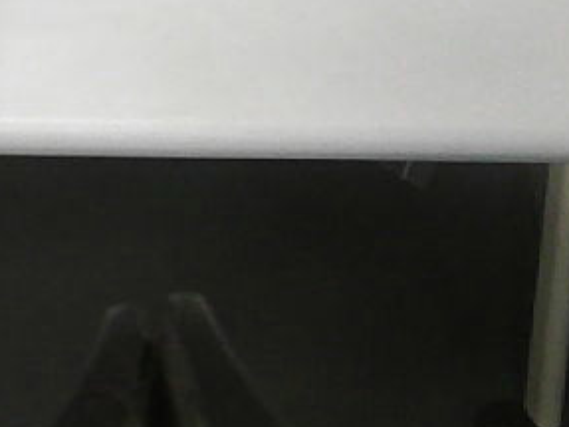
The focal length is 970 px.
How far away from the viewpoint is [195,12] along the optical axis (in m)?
0.444

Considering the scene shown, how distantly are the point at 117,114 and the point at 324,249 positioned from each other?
0.798 meters

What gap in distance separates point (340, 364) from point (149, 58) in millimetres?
771

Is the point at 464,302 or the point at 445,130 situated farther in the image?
the point at 464,302

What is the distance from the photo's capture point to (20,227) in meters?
1.167

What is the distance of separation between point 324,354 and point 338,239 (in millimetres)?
141

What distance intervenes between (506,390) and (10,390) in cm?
55.5

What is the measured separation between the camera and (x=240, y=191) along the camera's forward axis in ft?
3.988

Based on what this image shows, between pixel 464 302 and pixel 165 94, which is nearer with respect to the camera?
pixel 165 94

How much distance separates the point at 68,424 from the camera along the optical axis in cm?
8.5

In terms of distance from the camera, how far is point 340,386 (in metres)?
1.146

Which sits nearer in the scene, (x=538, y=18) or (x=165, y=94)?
(x=165, y=94)

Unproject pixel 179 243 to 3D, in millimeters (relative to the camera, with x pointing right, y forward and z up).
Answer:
(-127, 1185, -37)

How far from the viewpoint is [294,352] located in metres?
1.153

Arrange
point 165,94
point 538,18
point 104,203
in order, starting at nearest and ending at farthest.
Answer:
point 165,94
point 538,18
point 104,203

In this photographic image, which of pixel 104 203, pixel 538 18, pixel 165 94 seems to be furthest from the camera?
pixel 104 203

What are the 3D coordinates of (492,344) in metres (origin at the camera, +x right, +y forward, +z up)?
(0.233, 1.185, -0.146)

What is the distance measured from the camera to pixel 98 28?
0.434m

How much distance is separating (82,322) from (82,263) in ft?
0.233

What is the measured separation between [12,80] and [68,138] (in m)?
0.038

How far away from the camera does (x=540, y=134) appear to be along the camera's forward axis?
0.442 meters

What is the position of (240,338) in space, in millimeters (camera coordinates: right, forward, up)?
(-51, 1152, -143)

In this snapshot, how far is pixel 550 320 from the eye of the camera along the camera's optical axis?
94.8 centimetres
